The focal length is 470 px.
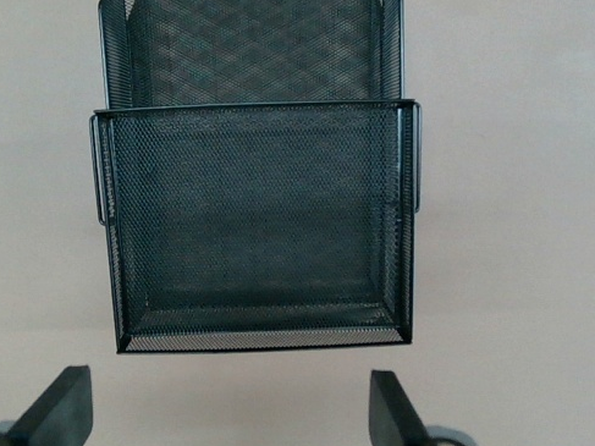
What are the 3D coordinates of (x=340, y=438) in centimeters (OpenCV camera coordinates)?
(5.1, 26.0, 58.4)

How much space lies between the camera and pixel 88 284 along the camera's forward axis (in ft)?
1.73

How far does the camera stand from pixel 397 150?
0.41 meters

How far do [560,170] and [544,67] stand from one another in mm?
115

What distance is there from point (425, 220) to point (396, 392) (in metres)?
0.43

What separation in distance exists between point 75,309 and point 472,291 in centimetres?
46.0

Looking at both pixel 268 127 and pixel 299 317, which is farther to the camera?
pixel 268 127

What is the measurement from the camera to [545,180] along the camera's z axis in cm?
54.7

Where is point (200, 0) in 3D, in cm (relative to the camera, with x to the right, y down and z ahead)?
(-10.1, -23.3, 48.1)

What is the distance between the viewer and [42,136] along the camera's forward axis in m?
0.49

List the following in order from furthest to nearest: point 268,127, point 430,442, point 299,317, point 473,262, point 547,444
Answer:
point 547,444
point 473,262
point 268,127
point 299,317
point 430,442

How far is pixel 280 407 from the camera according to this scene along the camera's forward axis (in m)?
0.57

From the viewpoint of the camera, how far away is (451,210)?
0.55m

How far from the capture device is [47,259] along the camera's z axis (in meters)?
0.52

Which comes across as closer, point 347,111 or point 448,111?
point 347,111

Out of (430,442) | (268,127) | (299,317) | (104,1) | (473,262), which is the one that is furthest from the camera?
(473,262)

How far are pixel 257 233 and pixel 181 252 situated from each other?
87mm

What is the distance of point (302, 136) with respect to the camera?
1.680 feet

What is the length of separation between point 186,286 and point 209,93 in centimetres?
21.6

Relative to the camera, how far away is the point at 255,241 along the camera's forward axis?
529mm

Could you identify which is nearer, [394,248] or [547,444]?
[394,248]

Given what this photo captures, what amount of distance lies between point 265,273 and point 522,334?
0.31 meters

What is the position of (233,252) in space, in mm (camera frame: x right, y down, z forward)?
(-72, 33, 529)
